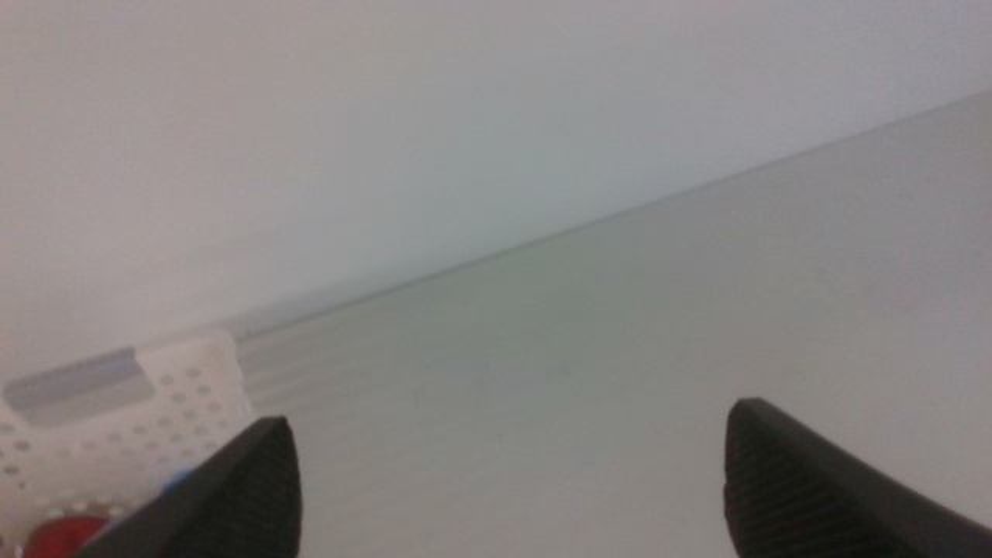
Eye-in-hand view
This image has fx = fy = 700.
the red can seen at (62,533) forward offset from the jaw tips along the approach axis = 24 cm.
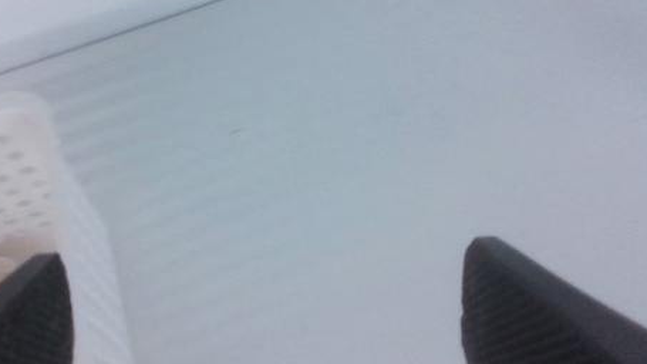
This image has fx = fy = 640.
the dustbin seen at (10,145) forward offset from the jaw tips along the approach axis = 19 cm.
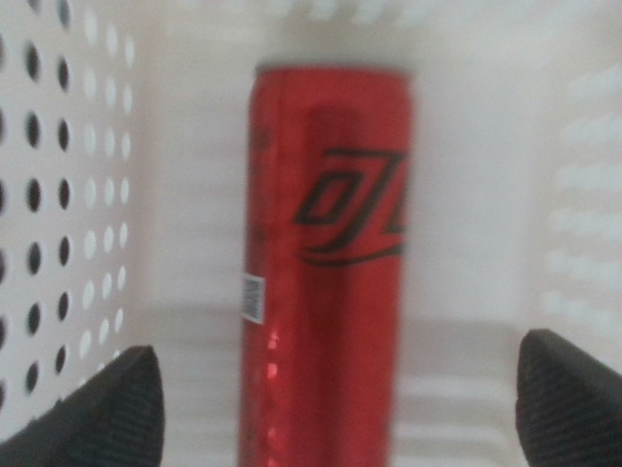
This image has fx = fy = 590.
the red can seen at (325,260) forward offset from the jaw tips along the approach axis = 6 cm.
